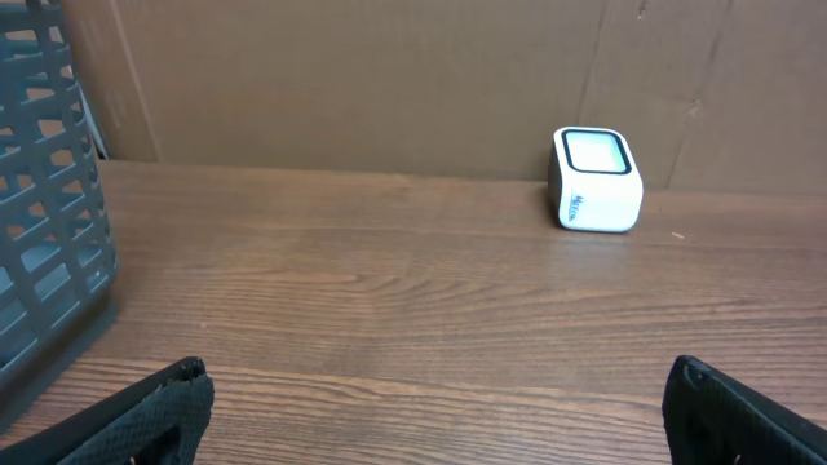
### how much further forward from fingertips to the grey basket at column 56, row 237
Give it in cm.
16.8 cm

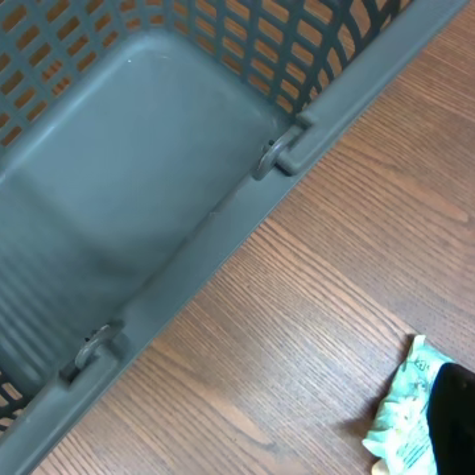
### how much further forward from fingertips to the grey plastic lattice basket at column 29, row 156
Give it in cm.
37.1 cm

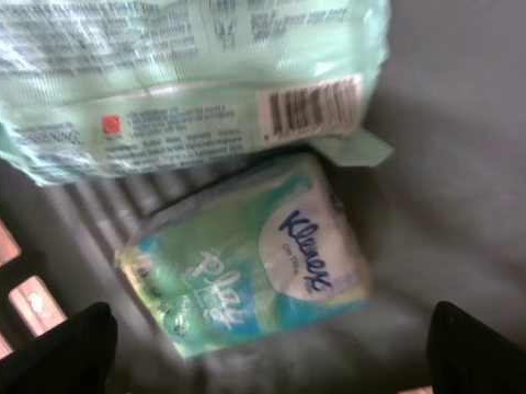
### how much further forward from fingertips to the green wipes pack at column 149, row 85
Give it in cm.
3.3 cm

